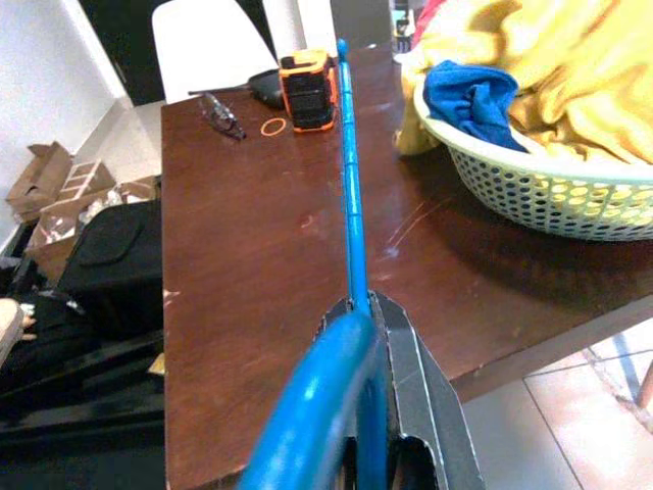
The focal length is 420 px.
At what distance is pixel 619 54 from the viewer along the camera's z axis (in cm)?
28.5

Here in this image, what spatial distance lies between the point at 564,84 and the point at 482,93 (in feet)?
0.242

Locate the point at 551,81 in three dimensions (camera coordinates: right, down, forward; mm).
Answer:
(169, -123, 315)

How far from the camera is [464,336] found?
0.873ft

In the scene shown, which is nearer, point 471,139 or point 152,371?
point 471,139

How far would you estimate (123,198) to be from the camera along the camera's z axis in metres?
1.305

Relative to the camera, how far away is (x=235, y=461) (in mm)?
229

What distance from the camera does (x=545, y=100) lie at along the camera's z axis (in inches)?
12.48

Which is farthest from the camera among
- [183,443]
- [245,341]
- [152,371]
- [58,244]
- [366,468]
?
[58,244]

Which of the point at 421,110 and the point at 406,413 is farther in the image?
the point at 421,110

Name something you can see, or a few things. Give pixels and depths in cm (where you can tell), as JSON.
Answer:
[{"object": "orange tape measure", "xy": [307, 91], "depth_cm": 49.1}, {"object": "hanger", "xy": [351, 184]}]

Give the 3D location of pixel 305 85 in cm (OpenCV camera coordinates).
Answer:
(-2.9, -18.5, 48.7)

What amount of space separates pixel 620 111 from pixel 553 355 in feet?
0.580

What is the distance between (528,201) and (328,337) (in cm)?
26.2

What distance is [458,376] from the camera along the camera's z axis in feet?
0.817

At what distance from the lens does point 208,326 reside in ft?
1.003

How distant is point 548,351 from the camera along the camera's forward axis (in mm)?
271

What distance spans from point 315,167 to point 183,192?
0.151 metres
